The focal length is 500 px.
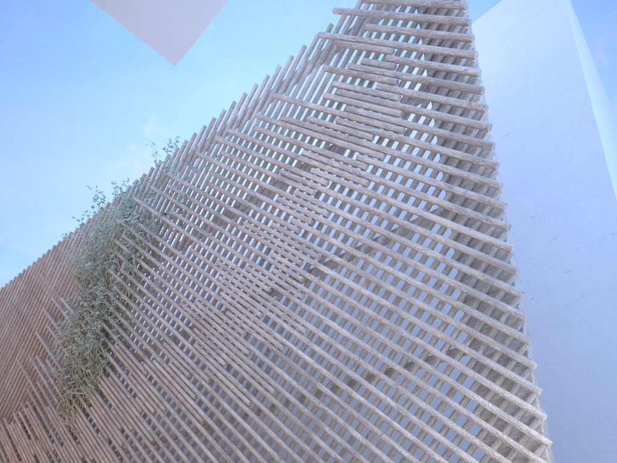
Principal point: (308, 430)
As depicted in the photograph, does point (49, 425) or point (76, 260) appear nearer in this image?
point (49, 425)

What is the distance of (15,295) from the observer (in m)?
5.67

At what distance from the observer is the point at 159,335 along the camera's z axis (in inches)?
151

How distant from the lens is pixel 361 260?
4179mm

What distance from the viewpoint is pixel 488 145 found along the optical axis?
236 cm

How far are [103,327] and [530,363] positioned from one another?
3.49 metres

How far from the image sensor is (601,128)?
3213 mm

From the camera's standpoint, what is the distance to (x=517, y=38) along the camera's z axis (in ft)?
11.4

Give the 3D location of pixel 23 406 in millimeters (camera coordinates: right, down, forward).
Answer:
(-2826, -247, 4911)

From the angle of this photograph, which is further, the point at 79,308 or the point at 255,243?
the point at 79,308

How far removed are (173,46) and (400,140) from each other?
1.68 m

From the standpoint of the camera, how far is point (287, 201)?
3.13 metres

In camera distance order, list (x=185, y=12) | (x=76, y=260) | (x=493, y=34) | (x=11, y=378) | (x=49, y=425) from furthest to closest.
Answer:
(x=11, y=378)
(x=76, y=260)
(x=49, y=425)
(x=493, y=34)
(x=185, y=12)

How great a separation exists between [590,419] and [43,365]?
4.49 metres

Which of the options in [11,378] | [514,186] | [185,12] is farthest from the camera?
[11,378]

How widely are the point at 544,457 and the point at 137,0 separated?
3373 millimetres

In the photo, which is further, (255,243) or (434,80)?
(255,243)

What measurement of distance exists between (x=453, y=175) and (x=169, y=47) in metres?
2.10

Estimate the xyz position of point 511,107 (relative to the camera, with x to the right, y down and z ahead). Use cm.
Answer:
(141, -225, 344)

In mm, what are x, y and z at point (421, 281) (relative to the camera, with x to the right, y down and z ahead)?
(574, -757, 2520)

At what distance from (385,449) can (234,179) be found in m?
2.27

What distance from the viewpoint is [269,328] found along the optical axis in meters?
3.03

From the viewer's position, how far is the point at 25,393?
5058 millimetres
